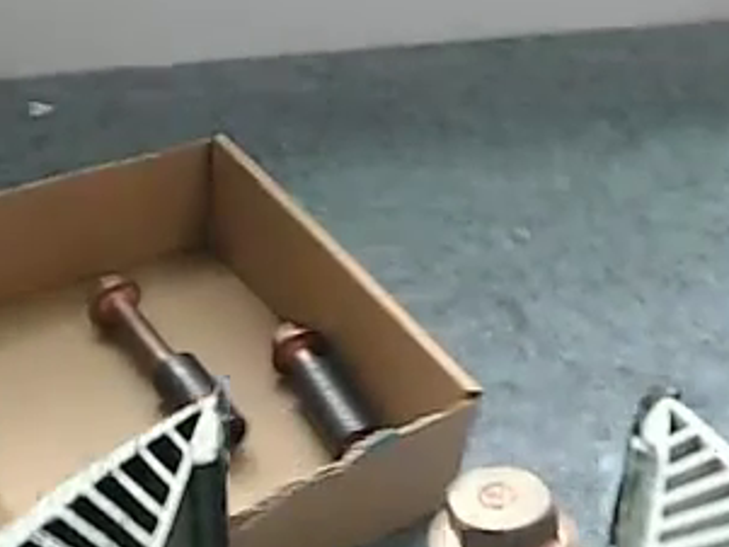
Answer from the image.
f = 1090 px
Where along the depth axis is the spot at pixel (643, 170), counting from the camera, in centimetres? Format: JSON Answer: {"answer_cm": 51.2}
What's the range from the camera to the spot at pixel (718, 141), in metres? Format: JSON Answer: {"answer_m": 0.539}
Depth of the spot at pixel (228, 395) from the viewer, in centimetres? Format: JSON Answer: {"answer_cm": 36.3}
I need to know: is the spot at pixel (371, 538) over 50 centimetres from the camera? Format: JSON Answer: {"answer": false}
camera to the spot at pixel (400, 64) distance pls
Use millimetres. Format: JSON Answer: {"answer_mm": 563}
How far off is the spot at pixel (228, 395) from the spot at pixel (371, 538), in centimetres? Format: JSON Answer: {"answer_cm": 6.8}
